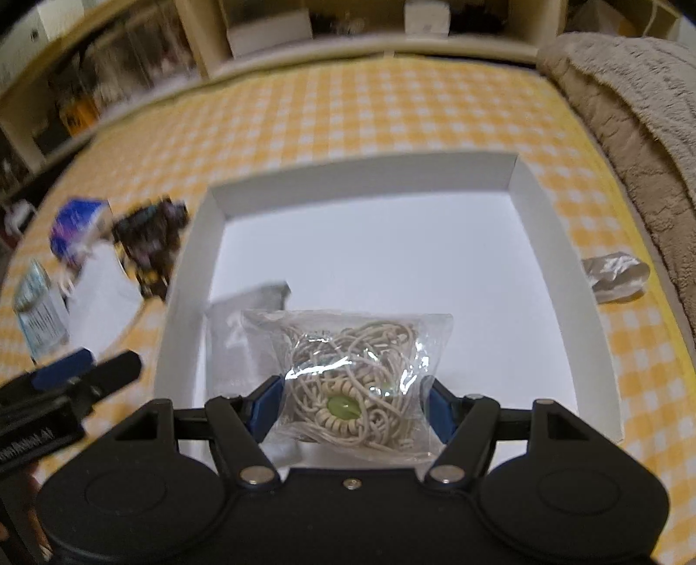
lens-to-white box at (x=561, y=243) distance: 21.5 centimetres.
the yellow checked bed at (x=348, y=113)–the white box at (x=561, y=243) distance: 31.5 centimetres.
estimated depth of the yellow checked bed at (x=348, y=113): 38.2 centimetres.
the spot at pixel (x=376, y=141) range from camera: 34.9 centimetres.
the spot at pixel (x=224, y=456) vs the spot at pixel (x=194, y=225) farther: The spot at pixel (x=194, y=225).
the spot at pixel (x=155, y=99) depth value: 49.5 centimetres.
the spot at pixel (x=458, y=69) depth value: 42.0 centimetres.
